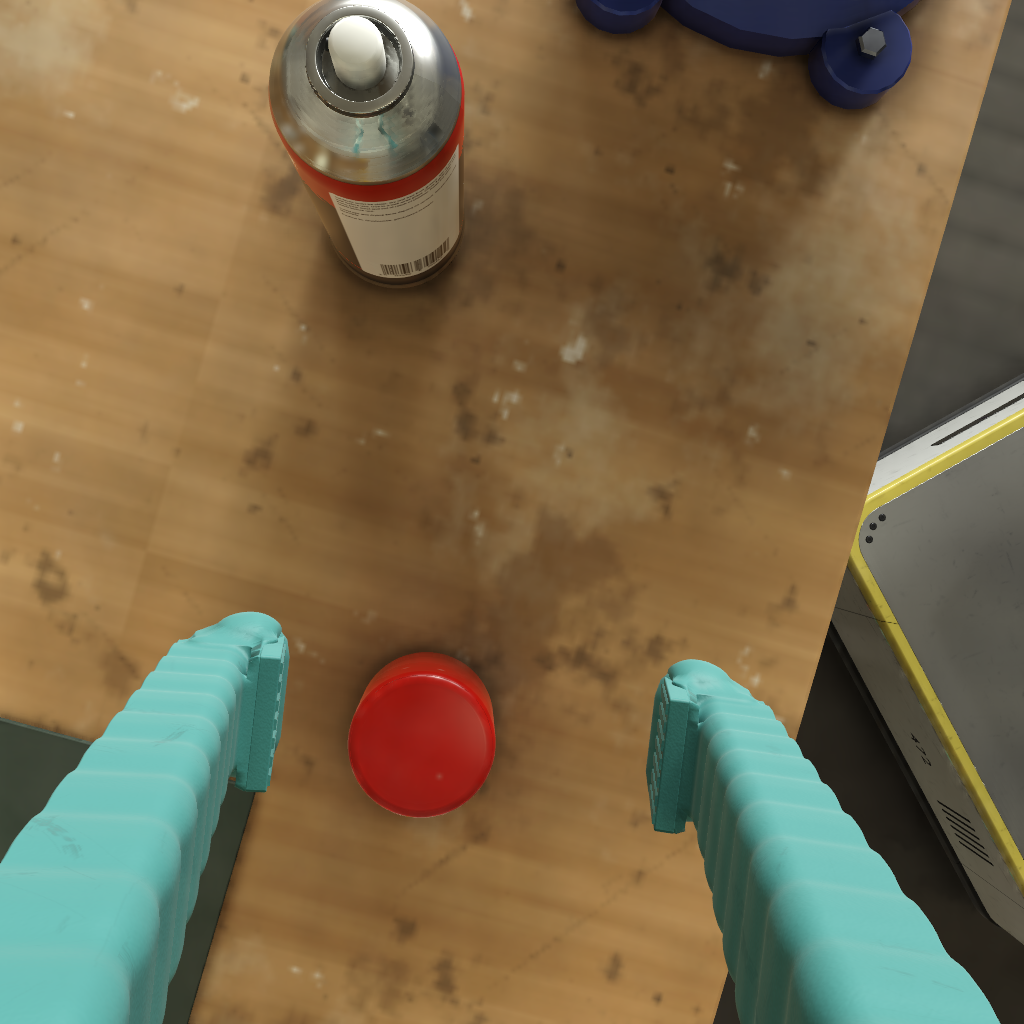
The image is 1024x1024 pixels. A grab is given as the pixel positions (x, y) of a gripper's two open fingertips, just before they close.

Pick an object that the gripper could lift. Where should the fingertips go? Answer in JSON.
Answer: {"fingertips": [[333, 713], [515, 739]]}

